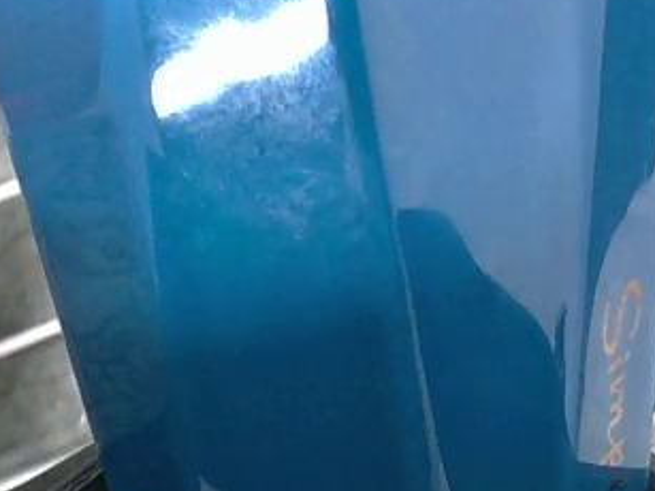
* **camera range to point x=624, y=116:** 0.088 m
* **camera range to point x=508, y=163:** 0.086 m
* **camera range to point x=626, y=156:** 0.089 m
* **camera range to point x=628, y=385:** 0.099 m
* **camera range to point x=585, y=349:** 0.094 m
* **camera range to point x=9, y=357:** 0.214 m
